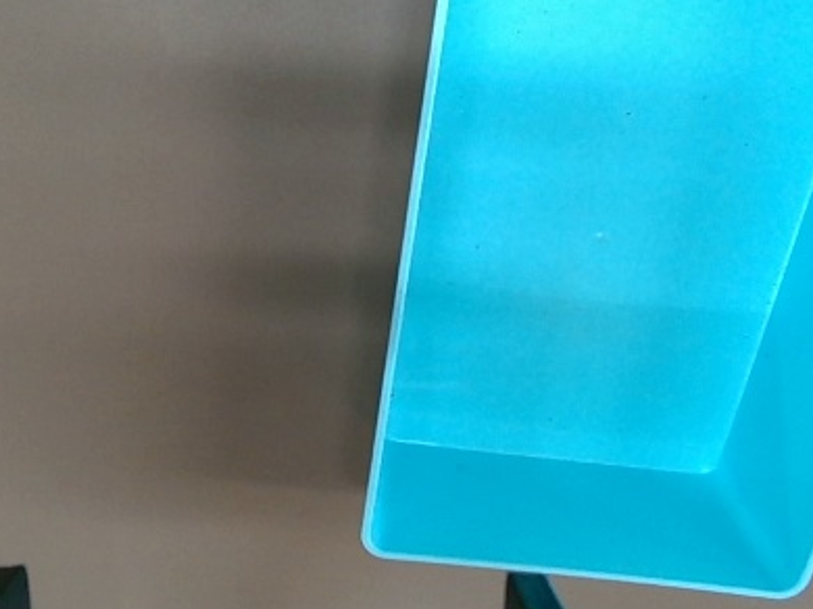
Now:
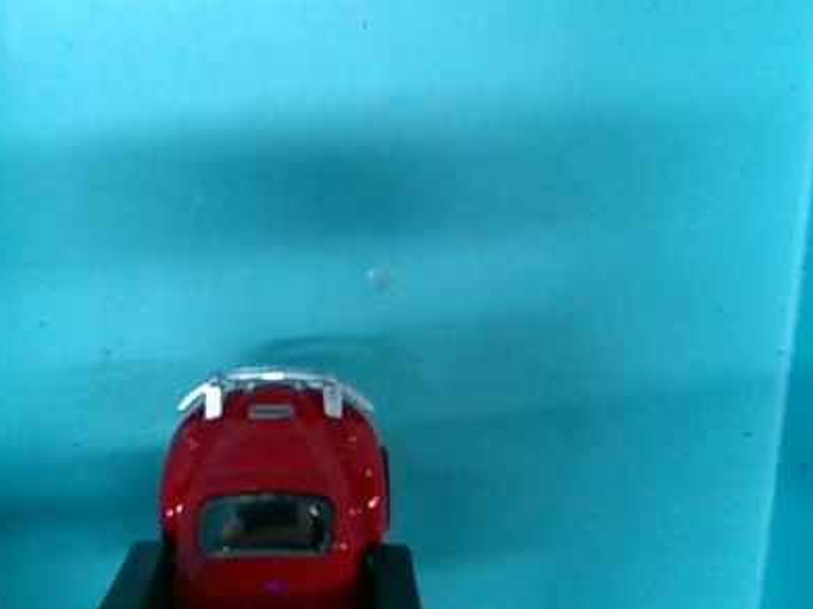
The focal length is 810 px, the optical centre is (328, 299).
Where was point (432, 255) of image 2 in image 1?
[625, 229]
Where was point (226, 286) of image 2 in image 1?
[535, 226]
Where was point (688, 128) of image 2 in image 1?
[749, 194]
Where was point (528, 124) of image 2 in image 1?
[680, 181]
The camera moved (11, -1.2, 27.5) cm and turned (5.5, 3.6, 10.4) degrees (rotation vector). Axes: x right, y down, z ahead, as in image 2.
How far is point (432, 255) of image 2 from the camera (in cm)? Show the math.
In image 1: (625, 229)
Lens distortion: small
With the camera's turn undone = (625, 229) rotated by (-5.5, -3.6, -10.4) degrees = (557, 261)
Parallax in x = 557 − 432 = 125 px
Pixels from centre = 557 − 328 = 229 px
Depth = (focal length × move right − pixels from centre × move ahead) / parallax = (810 × 11 − 229 × 27.5) / 125 = (8910 − 6297.5) / 125 = 2612.5 / 125 = 20.9 cm
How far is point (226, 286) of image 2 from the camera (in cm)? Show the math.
In image 1: (535, 226)
Lens distortion: small
With the camera's turn undone = (535, 226) rotated by (-5.5, -3.6, -10.4) degrees = (472, 273)
Parallax in x = 472 − 226 = 246 px
Pixels from centre = 472 − 328 = 144 px
Depth = (focal length × move right − pixels from centre × move ahead) / parallax = (810 × 11 − 144 × 27.5) / 246 = (8910 − 3960) / 246 = 4950 / 246 = 20.1 cm
